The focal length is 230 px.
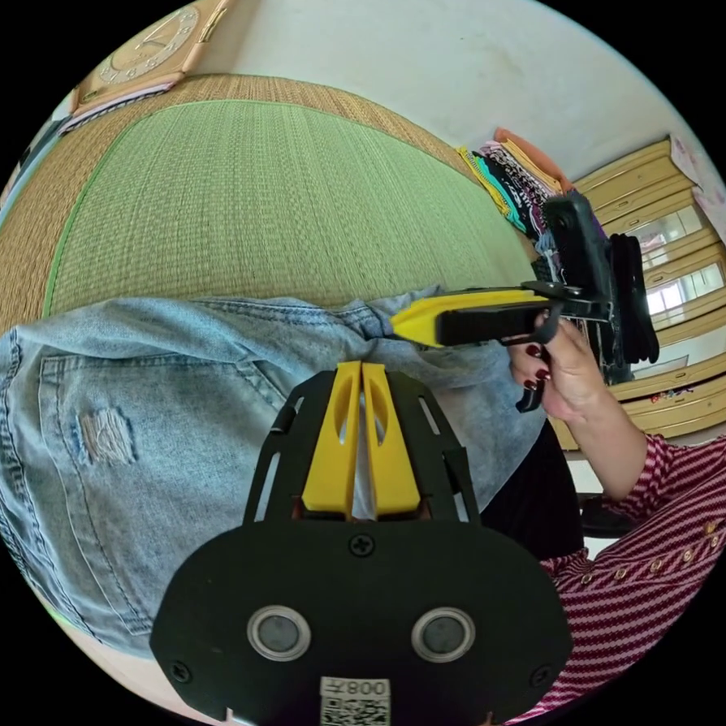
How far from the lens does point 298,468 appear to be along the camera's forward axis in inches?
2.72

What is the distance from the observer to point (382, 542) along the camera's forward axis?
45mm

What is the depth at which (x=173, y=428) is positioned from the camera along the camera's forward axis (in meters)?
0.109

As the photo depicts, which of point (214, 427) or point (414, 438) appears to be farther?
point (214, 427)

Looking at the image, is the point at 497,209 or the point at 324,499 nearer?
the point at 324,499

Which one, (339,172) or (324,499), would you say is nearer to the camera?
(324,499)

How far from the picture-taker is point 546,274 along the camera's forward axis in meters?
0.610

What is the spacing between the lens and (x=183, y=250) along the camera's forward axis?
0.474 feet

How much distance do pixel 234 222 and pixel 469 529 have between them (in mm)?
264

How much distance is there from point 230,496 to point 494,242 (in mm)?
660

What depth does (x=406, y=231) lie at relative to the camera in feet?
0.940

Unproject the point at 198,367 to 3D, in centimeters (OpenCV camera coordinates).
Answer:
(-11.5, 0.2, 13.5)

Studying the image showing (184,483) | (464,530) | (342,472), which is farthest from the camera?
(184,483)

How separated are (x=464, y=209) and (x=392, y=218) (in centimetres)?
29.1

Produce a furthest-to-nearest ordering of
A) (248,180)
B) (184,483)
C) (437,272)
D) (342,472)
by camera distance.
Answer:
(437,272) → (248,180) → (184,483) → (342,472)

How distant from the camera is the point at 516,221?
646 mm

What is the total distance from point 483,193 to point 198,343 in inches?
35.83

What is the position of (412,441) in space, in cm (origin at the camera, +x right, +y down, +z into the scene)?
(1.8, 2.9, 7.9)

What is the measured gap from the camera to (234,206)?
17.5cm

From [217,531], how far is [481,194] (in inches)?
37.35

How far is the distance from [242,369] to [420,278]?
0.229 metres

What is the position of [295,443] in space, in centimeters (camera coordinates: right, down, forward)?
(-2.5, 2.9, 7.7)

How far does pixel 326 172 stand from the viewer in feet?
0.785
